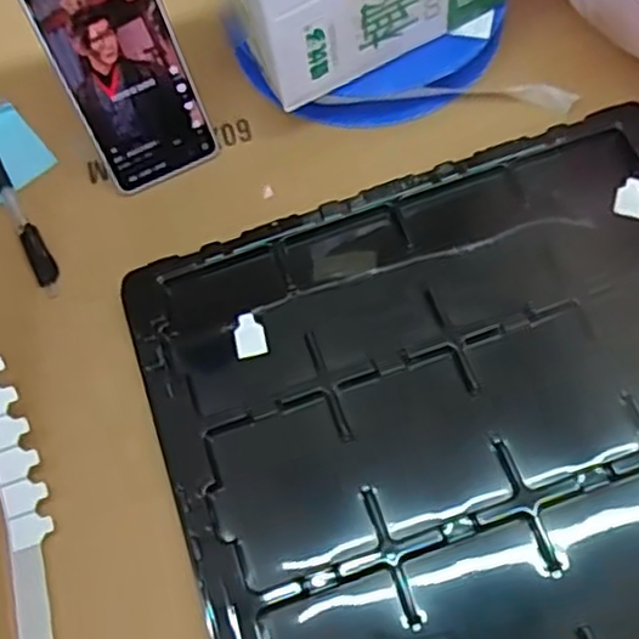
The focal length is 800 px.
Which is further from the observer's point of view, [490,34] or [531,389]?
[490,34]

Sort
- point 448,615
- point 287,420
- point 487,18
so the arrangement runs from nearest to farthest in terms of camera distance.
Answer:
point 448,615 < point 287,420 < point 487,18

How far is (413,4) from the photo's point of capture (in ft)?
1.69

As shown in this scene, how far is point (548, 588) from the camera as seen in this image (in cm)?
43.8

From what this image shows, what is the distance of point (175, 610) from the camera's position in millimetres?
457

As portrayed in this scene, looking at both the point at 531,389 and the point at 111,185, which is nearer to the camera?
the point at 531,389

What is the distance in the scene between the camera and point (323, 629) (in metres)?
0.44

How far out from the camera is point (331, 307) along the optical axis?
0.51 meters

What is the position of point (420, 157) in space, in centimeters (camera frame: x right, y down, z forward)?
(7.0, -11.2, 55.0)

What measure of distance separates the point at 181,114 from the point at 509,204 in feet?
0.75

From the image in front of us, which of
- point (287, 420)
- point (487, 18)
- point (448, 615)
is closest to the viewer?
point (448, 615)

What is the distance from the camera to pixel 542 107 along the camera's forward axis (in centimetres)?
55.5

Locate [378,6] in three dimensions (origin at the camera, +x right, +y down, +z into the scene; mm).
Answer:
(37, -197, 495)

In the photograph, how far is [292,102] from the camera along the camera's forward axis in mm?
521

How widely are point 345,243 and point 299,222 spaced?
0.03 meters

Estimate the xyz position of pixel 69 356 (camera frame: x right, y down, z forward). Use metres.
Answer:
(-0.159, 0.024, 0.509)

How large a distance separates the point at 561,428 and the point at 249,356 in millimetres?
193

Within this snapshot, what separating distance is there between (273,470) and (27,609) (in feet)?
0.52

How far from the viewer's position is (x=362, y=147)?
56.3 cm

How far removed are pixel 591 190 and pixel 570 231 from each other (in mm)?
34

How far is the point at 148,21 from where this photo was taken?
1.644ft

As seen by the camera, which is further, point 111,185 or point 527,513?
point 111,185

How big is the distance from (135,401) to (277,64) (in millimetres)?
227
